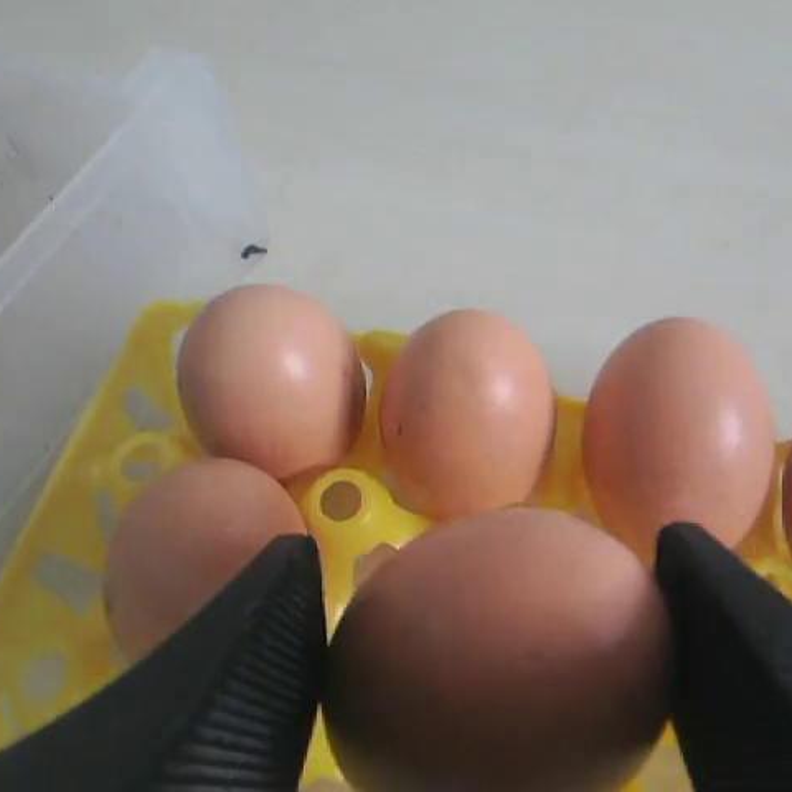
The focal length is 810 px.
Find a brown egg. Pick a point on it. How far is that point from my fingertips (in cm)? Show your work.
Where the fingertips would meet: pixel (486, 594), depth ≈ 12.0 cm
Brown egg: pixel (499, 659), depth ≈ 8.9 cm
Ahead = object depth - fingertip depth = 8.9 - 12.0 = -3.1 cm
Right of the fingertips ≈ 0.1 cm
Down from the fingertips ≈ -0.2 cm
Distance = √(ahead² + right² + down²) = √((-3.1)² + 0.1² + (-0.2)²) = 3.1 cm
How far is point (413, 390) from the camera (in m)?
0.173
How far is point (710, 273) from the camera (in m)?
0.277
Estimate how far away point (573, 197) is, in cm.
29.4
